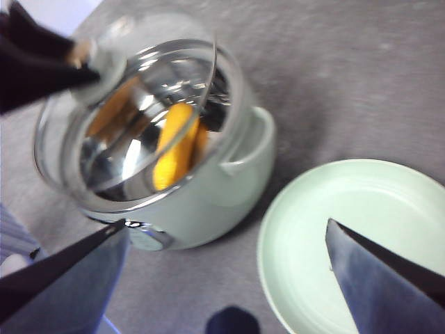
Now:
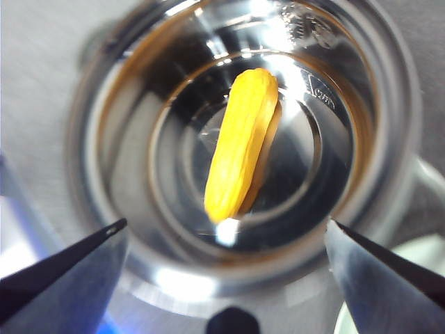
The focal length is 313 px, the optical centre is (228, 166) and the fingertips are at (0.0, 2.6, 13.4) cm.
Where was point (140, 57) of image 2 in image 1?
[111, 106]
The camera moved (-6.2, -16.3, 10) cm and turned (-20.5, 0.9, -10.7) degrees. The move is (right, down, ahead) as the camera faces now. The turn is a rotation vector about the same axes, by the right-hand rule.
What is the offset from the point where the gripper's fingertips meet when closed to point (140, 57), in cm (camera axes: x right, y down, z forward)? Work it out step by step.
Match in image 1: (111, 106)
Lens distortion: small
Without the rotation = (111, 106) rotated by (20.5, -0.9, 10.7) degrees = (113, -52)
Disparity in y = -52 - 57 = -109 px
Pixels from centre = -52 - 166 = -218 px
Depth = (focal length * move down - pixels from centre * move ahead) / disparity = (313 * (-16.3) - (-218) * 10) / (-109) = (-5101.9 - (-2180)) / (-109) = -2921.9 / (-109) = 26.8 cm
Right of the camera = (x - centre x) * depth / focal length = (140 - 228) * 26.8 / 313 = -7.5 cm
Down from the camera = (y - centre y) * depth / focal length = (57 - 166) * 26.8 / 313 = -9.3 cm
Offset = (right, down, depth) - fingertips = (-7.5, -9.3, 26.8) - (0.0, 2.6, 13.4) = (-7.5, -11.9, 13.4) cm
If I closed now, would that point be between the fingertips? no
